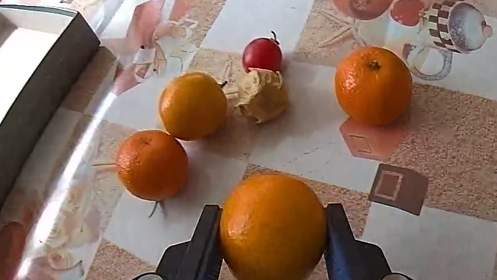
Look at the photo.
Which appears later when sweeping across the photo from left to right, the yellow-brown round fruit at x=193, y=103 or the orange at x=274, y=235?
the orange
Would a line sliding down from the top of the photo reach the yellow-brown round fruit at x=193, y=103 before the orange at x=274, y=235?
yes
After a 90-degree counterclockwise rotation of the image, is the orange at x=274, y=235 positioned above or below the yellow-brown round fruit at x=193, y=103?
above
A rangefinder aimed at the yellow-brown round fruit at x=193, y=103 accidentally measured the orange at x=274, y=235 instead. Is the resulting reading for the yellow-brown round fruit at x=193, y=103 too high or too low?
too low
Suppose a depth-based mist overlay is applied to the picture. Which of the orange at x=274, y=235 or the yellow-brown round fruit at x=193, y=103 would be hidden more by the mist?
the yellow-brown round fruit
